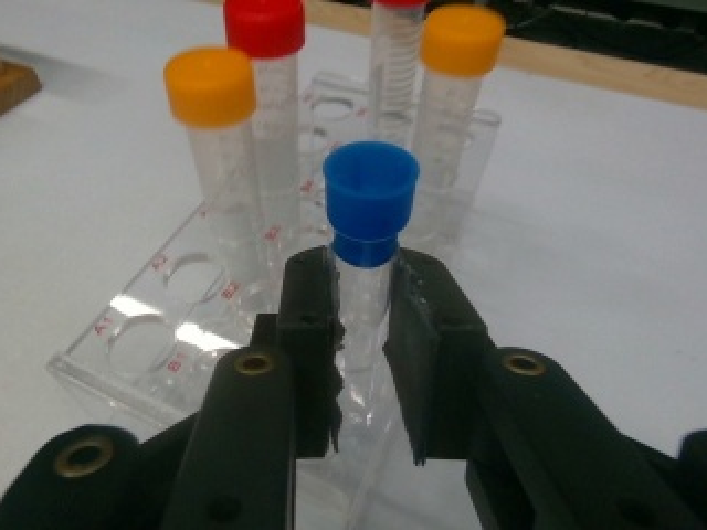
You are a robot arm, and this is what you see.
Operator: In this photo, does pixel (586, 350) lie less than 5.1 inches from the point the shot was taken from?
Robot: No.
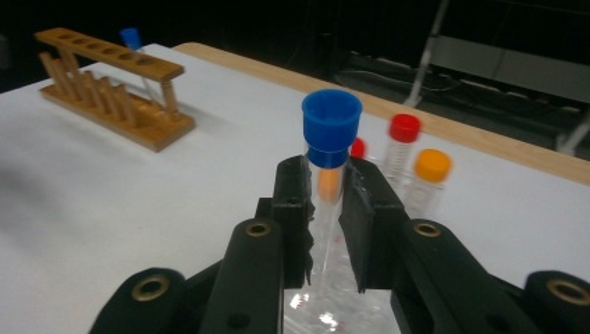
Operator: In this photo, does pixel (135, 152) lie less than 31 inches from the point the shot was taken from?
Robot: Yes.
